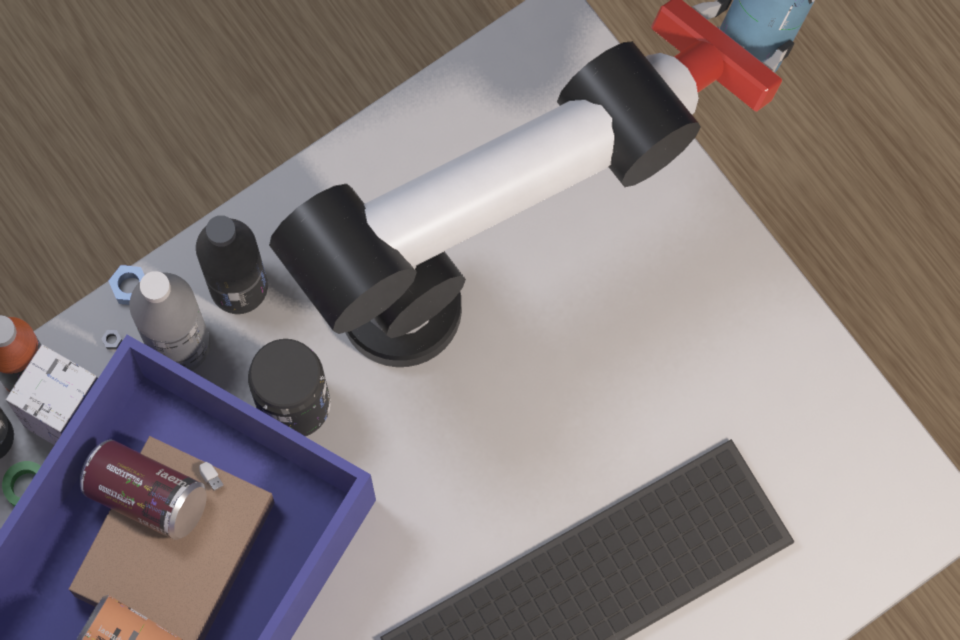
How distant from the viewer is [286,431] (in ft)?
9.454

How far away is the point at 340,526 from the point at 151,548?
0.214m

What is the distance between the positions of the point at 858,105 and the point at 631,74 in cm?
119.1

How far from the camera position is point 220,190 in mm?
3902

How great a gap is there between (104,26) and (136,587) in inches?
50.66

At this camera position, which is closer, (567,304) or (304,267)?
(304,267)

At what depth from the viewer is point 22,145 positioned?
392.4 centimetres

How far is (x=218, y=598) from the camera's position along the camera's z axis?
2.911 metres

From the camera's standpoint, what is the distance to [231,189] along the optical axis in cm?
390.2

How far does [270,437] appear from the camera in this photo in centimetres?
293.3

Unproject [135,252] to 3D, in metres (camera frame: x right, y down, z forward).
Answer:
(-0.482, -0.094, 3.877)

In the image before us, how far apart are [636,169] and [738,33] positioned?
265mm

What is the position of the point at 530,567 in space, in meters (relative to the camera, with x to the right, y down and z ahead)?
(0.054, 0.263, 2.942)

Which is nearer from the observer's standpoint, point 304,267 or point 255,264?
point 304,267

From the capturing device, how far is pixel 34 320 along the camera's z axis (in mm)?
3850

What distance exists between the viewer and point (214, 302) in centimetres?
304.5
